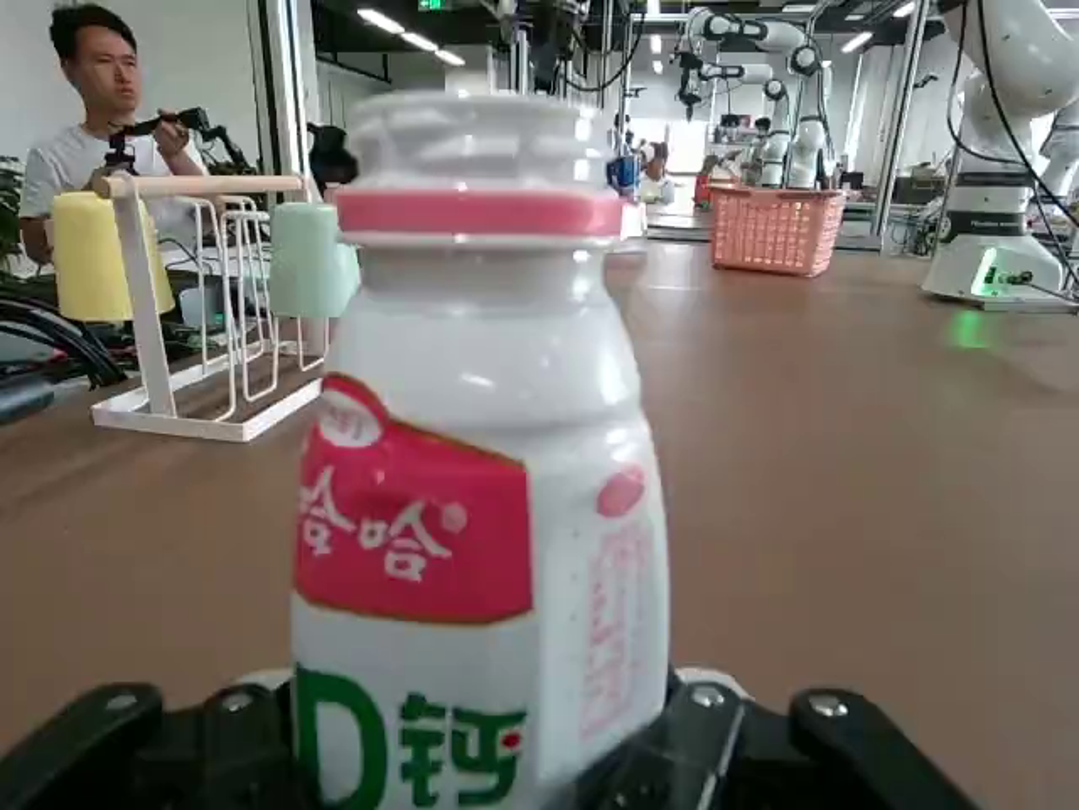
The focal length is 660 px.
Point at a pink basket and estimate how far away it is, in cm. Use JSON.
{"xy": [773, 232], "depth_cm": 136.2}
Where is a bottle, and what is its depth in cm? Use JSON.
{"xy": [481, 591], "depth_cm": 8.0}
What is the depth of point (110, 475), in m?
0.419
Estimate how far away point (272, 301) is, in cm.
51.6
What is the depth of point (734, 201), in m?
1.386
